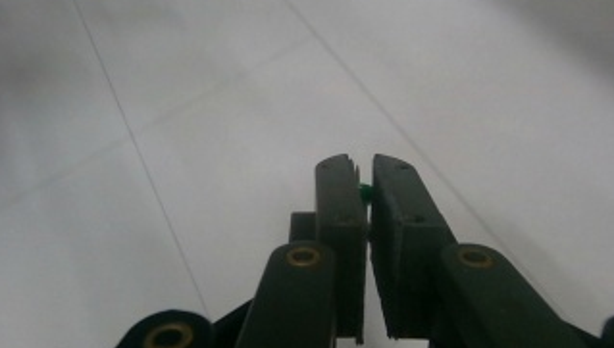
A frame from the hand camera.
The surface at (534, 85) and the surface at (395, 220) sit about 4.4 inches from each other.
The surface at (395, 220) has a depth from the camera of 3.1 inches.
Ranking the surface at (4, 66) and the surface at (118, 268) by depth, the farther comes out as the surface at (4, 66).
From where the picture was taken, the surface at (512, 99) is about 6.1 inches away.
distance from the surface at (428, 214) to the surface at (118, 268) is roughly 4.7 inches
